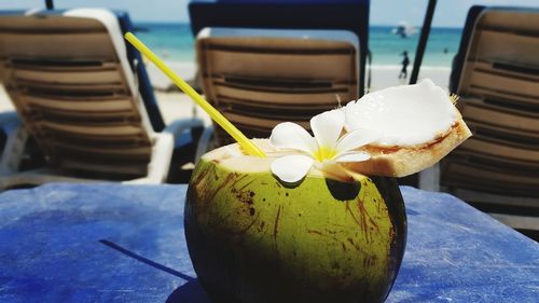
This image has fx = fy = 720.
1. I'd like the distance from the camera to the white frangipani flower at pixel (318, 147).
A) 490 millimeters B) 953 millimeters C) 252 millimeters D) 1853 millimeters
A
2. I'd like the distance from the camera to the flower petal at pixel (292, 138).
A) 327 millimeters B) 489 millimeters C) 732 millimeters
B
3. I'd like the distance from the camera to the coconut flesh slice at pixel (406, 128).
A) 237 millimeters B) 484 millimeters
B
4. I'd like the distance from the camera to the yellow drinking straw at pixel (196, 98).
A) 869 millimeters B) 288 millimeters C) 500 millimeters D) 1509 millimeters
C
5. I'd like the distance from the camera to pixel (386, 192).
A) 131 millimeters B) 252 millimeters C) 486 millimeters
C
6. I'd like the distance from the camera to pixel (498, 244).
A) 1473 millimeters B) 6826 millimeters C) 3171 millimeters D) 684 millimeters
D
